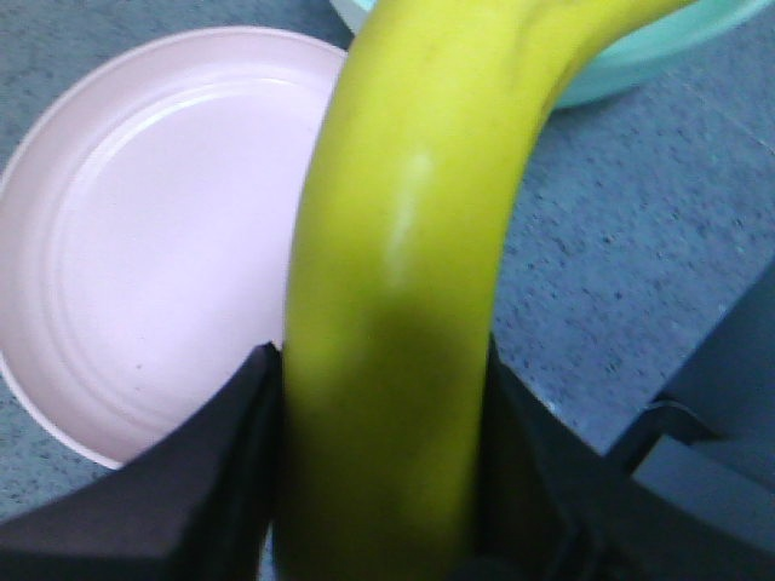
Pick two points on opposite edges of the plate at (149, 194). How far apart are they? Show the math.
Actual size ≈ 18.7 cm
Edges: (97, 460), (192, 32)
Size in the image = sqrt((192 - 97)^2 + (460 - 32)^2) = 438 px
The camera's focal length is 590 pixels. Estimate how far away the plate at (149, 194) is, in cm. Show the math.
Depth = focal length * actual size / size in the image = 590 * 18.7 / 438 = 25.2 cm
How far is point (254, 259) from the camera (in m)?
0.269
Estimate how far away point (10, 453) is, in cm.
25.6
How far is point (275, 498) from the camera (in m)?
0.109
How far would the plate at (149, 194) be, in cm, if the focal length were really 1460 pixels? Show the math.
Depth = focal length * actual size / size in the image = 1460 * 18.7 / 438 = 62.3 cm
